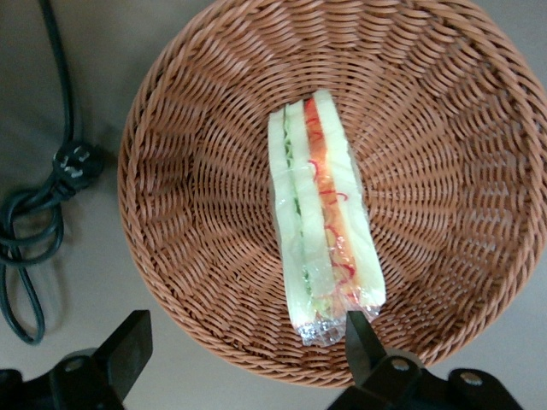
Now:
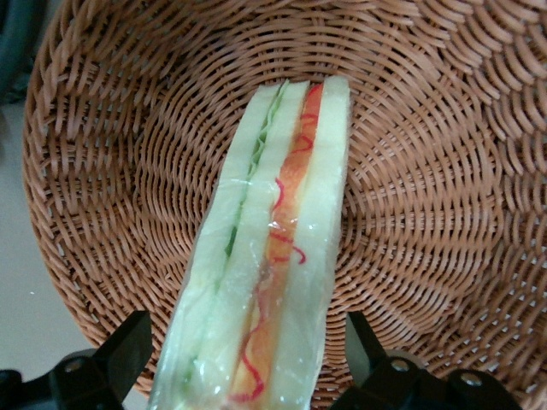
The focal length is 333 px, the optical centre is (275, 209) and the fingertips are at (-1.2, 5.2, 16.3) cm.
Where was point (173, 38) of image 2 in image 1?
[202, 100]
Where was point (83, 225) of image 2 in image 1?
[170, 254]
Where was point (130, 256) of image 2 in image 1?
[206, 271]
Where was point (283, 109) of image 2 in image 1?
[293, 122]
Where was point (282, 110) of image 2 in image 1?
[293, 122]
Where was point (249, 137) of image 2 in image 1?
[279, 146]
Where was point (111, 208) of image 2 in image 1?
[184, 237]
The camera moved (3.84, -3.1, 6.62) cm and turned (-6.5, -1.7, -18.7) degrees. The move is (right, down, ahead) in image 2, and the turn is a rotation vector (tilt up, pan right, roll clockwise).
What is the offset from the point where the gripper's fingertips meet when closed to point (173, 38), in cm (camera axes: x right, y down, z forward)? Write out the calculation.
Match in image 1: (202, 100)
Lens distortion: small
Without the rotation = (202, 100) rotated by (6.5, 1.7, 18.7) degrees = (256, 40)
Disparity in x = 256 - 173 = 83 px
Pixels from centre = 256 - 275 = -19 px
Depth = (focal length * move right - pixels from centre * move ahead) / disparity = (333 * 3.84 - (-19) * 6.62) / 83 = (1278.72 - (-125.78)) / 83 = 1404.5 / 83 = 16.9 cm
Right of the camera: about -5.3 cm
Down from the camera: about -8.8 cm
Offset = (right, down, depth) - fingertips = (-5.3, -8.8, 16.9) - (-1.2, 5.2, 16.3) = (-4.1, -14.0, 0.6) cm
Is that point where the fingertips would close? no
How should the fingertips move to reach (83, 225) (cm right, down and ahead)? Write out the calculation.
Match in image 1: (170, 254)
Lens distortion: small
Without the rotation = (170, 254) rotated by (6.5, 1.7, 18.7) degrees = (178, 182)
Disparity in x = 178 - 83 = 95 px
Pixels from centre = 178 - 275 = -97 px
Depth = (focal length * move right - pixels from centre * move ahead) / disparity = (333 * 3.84 - (-97) * 6.62) / 95 = (1278.72 - (-642.14)) / 95 = 1920.86 / 95 = 20.2 cm
Right of the camera: about -11.8 cm
Down from the camera: about 1.0 cm
Offset = (right, down, depth) - fingertips = (-11.8, 1.0, 20.2) - (-1.2, 5.2, 16.3) = (-10.6, -4.2, 3.9) cm
Is that point where the fingertips would close? no
